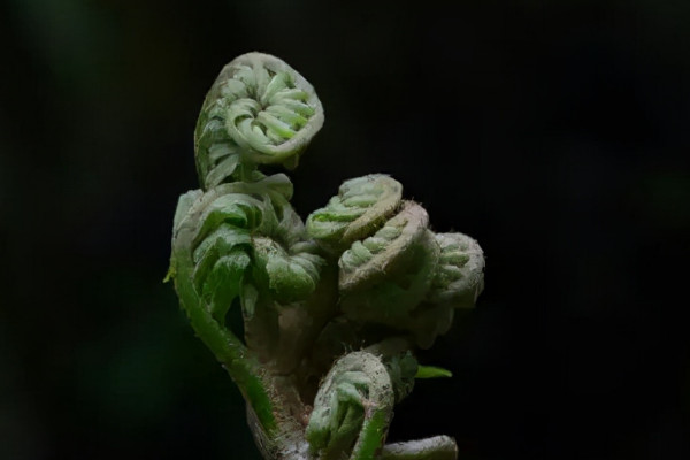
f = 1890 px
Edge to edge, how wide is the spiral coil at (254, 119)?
0.8 in

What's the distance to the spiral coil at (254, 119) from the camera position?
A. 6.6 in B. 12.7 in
B. 12.7 in

